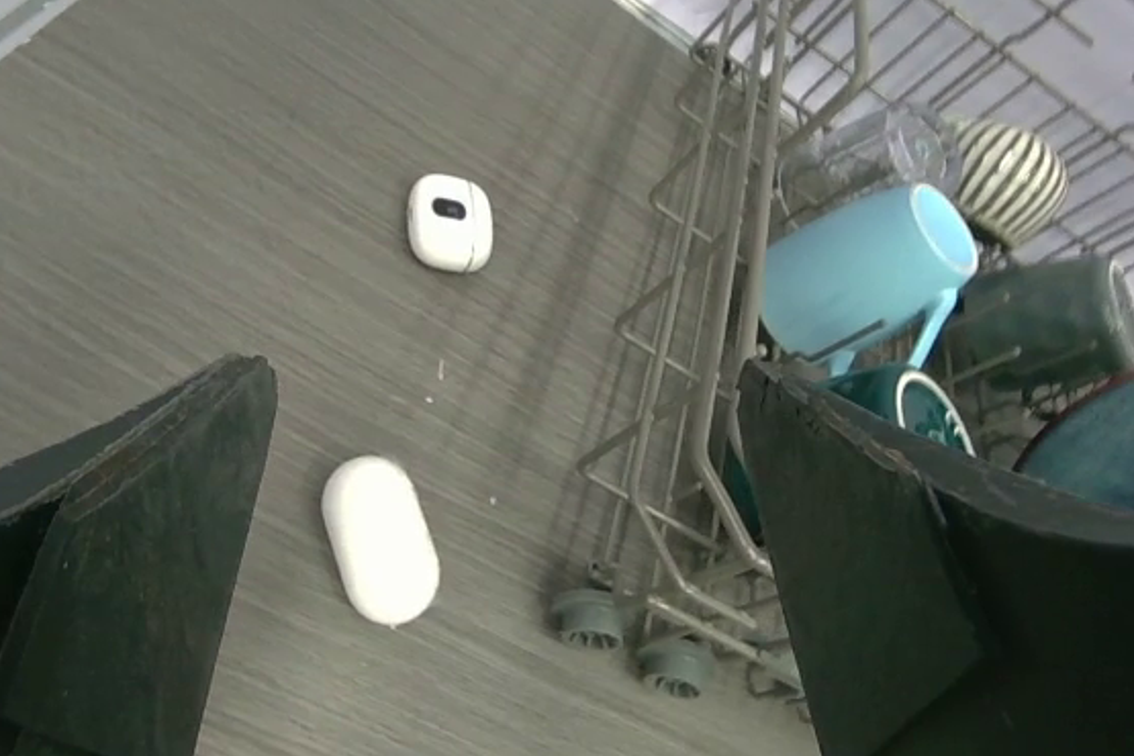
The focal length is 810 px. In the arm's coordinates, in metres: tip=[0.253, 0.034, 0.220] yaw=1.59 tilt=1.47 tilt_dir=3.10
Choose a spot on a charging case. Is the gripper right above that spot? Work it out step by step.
Charging case: at (450, 217)
Spot straight below the gripper: (246, 590)
Error right in the image: about 0.066 m
Error up in the image: about 0.183 m
Image right, in the arm's axes = (cos(yaw), sin(yaw)) = (cos(1.59), sin(1.59)) = (-0.019, 1.000)
Image up, in the arm's axes = (-sin(yaw), cos(yaw)) = (-1.000, -0.019)
Move = error right * image right + error up * image up = 0.066 * (-0.019, 1.000) + 0.183 * (-1.000, -0.019) = (-0.184, 0.063) m
New position = tip + move = (0.253, 0.034) + (-0.184, 0.063) = (0.069, 0.097) m
Length of the move = sqrt((-0.184)^2 + 0.063^2) = 0.194 m
Lined up (within 0.02 m)? 0.194 >= 0.02, so no
